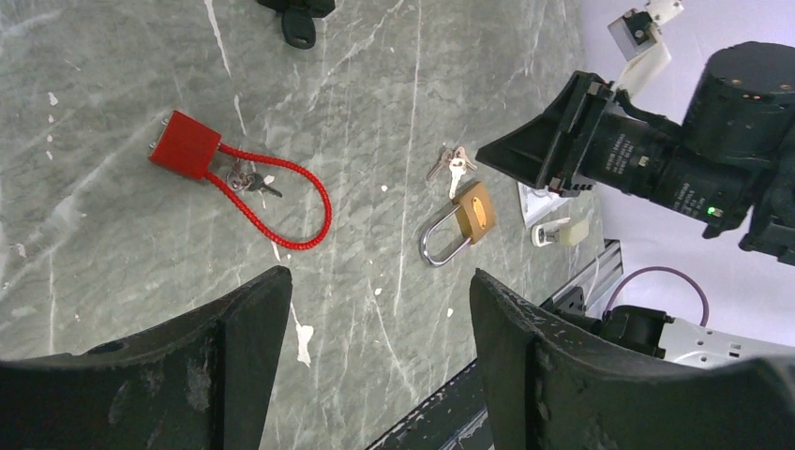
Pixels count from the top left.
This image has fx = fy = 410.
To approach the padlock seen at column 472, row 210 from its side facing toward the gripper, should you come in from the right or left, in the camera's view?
Left.
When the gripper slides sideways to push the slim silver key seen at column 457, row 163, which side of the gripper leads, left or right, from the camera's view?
Right.
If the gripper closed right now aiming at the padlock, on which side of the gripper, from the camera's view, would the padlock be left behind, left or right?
Right.
